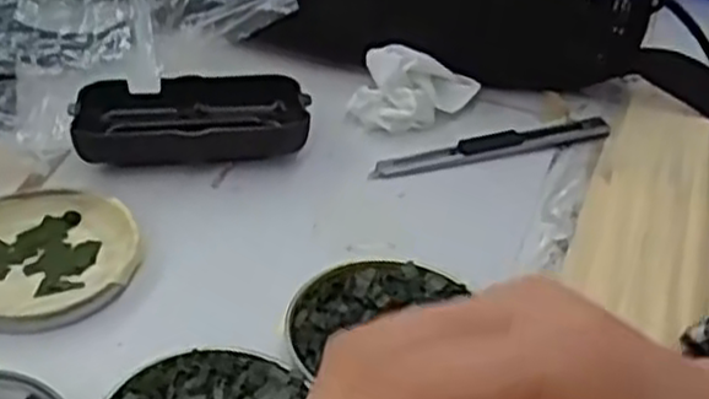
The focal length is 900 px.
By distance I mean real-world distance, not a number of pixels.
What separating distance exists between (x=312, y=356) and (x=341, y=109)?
0.174 meters

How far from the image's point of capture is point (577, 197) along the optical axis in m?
0.429

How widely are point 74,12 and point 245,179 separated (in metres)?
0.153

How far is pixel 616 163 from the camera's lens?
0.454m

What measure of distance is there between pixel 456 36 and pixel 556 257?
193 mm

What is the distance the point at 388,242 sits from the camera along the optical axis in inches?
15.59

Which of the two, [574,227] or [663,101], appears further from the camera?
[663,101]

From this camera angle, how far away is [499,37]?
522 mm

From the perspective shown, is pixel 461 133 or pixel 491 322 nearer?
pixel 491 322

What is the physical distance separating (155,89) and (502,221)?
7.40 inches

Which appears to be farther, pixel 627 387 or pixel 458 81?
pixel 458 81

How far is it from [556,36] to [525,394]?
14.24 inches

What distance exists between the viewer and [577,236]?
406mm

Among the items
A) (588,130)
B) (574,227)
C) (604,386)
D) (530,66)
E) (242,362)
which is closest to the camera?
(604,386)

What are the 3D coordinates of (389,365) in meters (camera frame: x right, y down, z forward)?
(0.007, 0.034, 0.185)

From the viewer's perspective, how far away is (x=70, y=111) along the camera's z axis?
0.422 m

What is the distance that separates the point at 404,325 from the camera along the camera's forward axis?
196 millimetres

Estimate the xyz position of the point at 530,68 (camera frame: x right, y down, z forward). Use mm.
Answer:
(105, -78, 536)

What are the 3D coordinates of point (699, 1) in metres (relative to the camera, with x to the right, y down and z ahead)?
(0.244, -0.140, 0.638)

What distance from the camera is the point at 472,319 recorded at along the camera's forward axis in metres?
0.193

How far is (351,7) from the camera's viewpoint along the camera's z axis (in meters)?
0.587

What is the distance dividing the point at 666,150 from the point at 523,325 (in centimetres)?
31.9

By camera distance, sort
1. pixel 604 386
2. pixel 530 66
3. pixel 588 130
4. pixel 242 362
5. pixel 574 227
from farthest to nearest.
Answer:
pixel 530 66 > pixel 588 130 > pixel 574 227 > pixel 242 362 > pixel 604 386
